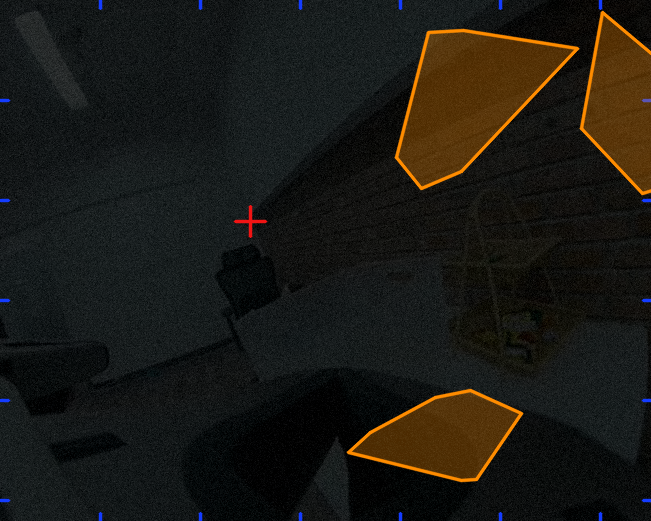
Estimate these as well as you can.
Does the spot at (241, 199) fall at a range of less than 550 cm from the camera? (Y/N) Y
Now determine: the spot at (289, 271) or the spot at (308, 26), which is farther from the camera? the spot at (289, 271)
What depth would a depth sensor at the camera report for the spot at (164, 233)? 245 cm
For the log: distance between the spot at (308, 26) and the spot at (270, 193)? 103 cm
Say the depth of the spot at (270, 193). 156 cm
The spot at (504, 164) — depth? 45 cm
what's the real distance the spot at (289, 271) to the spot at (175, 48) 230 cm
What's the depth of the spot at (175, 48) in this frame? 150 cm
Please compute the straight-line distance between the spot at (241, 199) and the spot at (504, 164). 242 cm
